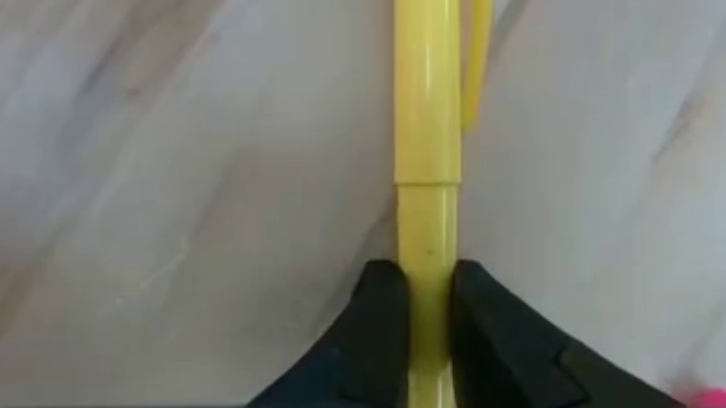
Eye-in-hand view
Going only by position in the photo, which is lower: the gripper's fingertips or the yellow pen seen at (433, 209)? The gripper's fingertips are lower in the photo.
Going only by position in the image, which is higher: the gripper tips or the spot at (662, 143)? The spot at (662, 143) is higher in the image.
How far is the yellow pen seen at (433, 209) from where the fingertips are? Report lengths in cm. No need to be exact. About 2 cm straight-line.
